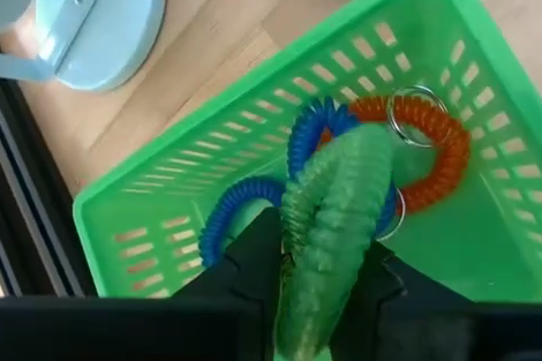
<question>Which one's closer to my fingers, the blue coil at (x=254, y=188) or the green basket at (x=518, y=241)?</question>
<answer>blue coil</answer>
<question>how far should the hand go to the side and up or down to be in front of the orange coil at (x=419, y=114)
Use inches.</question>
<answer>right 1.7 and up 1.0</answer>
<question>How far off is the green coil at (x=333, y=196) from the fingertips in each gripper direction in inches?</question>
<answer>right 0.2, up 0.8 and back 0.9</answer>
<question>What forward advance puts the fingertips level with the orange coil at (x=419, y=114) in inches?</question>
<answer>1.1</answer>
